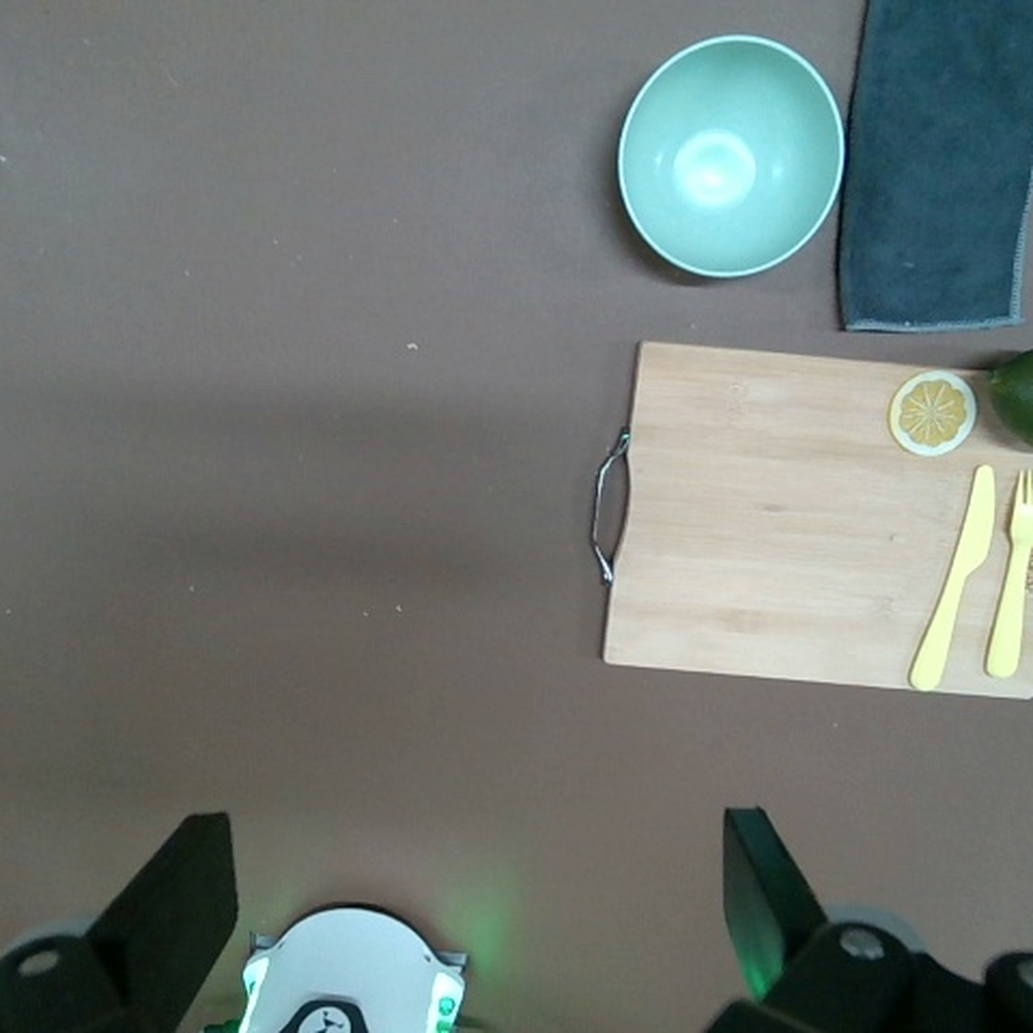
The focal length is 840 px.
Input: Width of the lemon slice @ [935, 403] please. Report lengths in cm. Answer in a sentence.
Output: The lemon slice @ [935, 403] has a width of 5.9 cm.
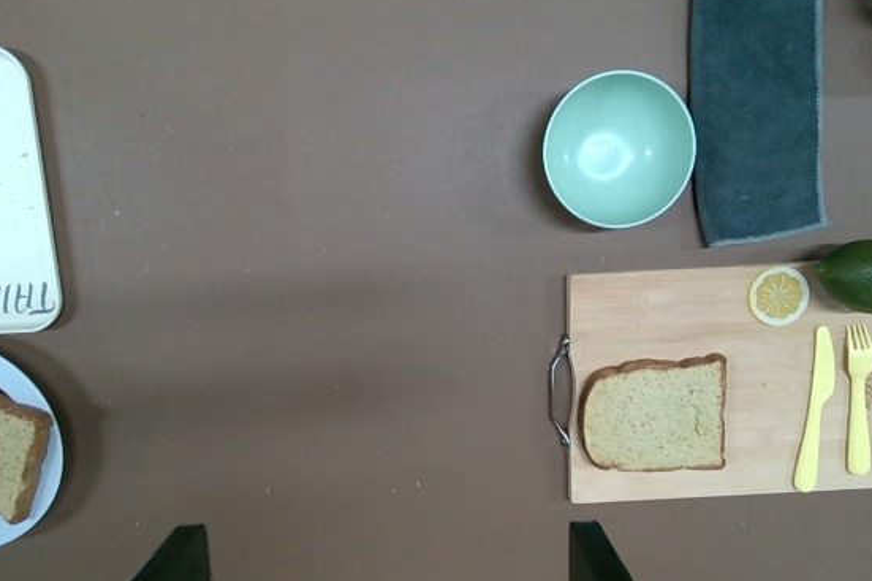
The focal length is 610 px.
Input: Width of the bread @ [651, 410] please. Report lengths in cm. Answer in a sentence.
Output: The bread @ [651, 410] has a width of 14.4 cm.
